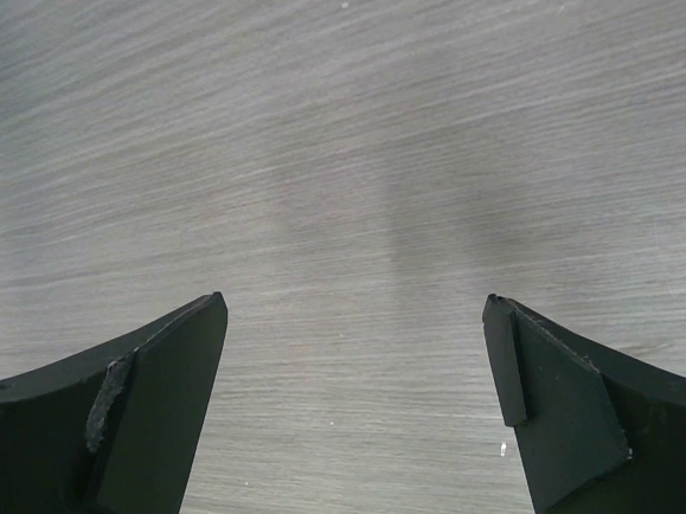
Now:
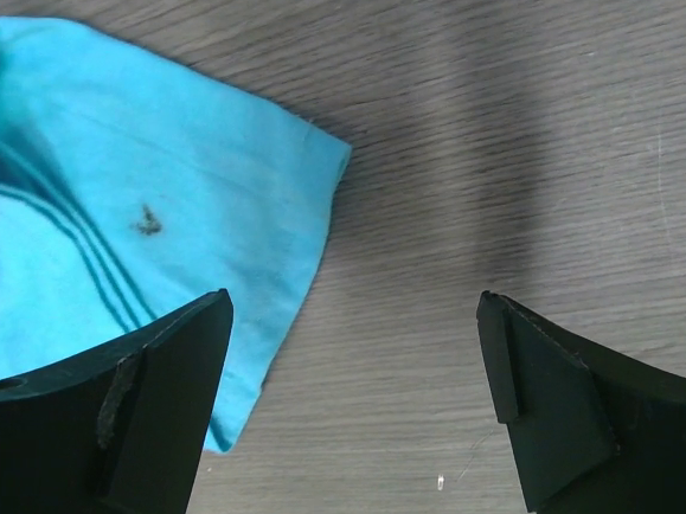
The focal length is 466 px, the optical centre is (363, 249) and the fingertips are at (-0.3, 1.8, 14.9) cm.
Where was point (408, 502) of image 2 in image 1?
[475, 466]
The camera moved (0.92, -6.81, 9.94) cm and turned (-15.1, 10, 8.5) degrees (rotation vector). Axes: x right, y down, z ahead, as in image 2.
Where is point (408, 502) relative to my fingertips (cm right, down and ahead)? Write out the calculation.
In image 1: (475, 466)
Lens distortion: small
Corrected for the turn = (475, 466) rotated by (15.1, -10, -8.5) degrees = (405, 315)
Parallax in y = 315 − 502 = -187 px
Pixels from centre = 315 − 249 = 66 px
Depth = (focal length × move down − pixels from centre × move ahead) ÷ parallax = (466 × (-6.81) − 66 × 9.94) ÷ (-187) = (-3173.46 − 656.04) ÷ (-187) = -3829.5 ÷ (-187) = 20.5 cm
Right of the camera ≈ 2.0 cm
Down from the camera ≈ 11.3 cm
Offset = (right, down, depth) − fingertips = (2.0, 11.3, 20.5) − (-0.3, 1.8, 14.9) = (2.3, 9.5, 5.6) cm
Would the fingertips close on that exact spot? no
